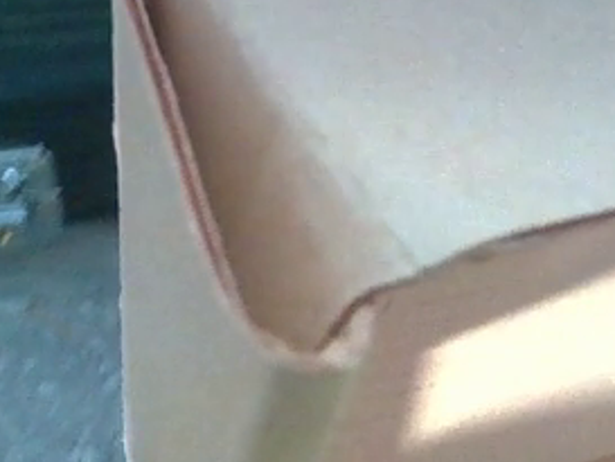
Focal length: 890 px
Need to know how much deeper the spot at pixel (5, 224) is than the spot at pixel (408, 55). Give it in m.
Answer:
0.124
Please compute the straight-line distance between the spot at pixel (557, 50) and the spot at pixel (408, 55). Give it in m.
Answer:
0.011
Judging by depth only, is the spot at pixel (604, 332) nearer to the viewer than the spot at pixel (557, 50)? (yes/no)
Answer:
no
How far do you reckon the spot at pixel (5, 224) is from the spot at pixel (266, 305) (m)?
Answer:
0.147
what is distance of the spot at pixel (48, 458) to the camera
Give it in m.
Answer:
0.199
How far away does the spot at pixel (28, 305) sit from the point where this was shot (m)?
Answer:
0.213
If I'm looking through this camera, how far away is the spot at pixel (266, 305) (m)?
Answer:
0.055
